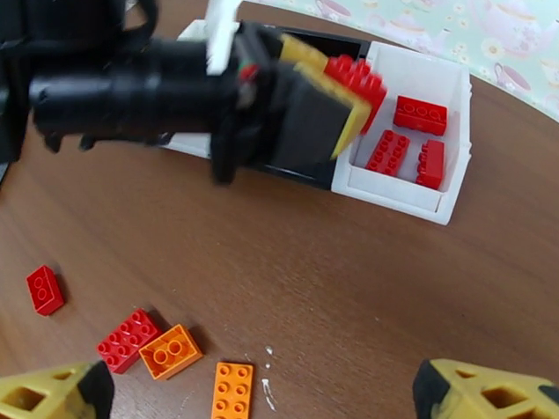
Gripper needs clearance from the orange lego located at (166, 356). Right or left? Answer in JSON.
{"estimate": "right"}
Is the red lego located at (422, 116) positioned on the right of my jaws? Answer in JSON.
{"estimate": true}
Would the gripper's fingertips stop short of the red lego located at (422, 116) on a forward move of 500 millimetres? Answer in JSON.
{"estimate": false}
